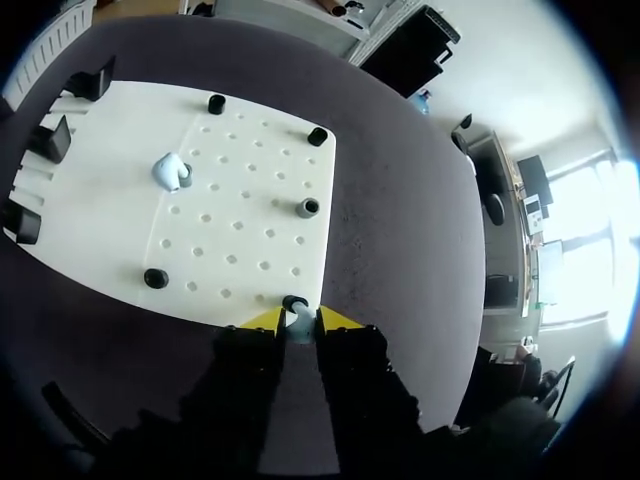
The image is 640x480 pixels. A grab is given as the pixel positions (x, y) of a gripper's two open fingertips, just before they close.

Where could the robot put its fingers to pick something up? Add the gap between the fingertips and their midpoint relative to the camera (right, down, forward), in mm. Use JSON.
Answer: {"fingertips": [[149, 177], [204, 191]], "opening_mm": 37, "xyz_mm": [-74, -28, 101]}

